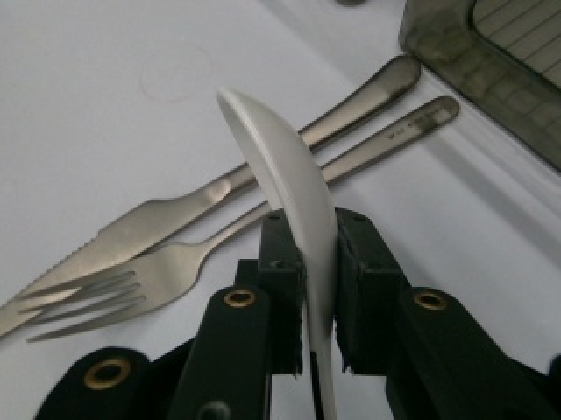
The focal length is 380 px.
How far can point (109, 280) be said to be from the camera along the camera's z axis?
15.2 centimetres

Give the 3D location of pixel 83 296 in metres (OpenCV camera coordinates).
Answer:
(-0.079, 0.035, 0.151)

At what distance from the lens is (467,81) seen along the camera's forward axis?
164 mm

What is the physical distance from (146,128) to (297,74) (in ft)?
0.26

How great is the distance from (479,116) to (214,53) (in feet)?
0.44

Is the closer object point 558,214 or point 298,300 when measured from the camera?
point 298,300

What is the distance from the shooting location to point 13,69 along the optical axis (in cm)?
21.3

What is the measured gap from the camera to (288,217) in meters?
0.09

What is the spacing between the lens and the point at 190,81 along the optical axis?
0.20 m

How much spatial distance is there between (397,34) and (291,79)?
5.9 centimetres

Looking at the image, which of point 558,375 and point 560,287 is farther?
point 560,287

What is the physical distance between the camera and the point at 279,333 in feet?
0.25

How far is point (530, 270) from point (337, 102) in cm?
10.5

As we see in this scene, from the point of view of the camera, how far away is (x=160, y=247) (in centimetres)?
15.9

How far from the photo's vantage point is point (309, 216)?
9.0cm

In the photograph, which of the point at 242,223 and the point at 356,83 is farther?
the point at 356,83

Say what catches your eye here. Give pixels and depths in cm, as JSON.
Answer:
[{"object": "spoon", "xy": [290, 175], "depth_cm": 9.2}, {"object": "steel knife", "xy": [167, 217], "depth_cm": 16.2}]

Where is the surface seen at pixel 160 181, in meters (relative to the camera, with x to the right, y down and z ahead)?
(-0.054, -0.013, 0.171)
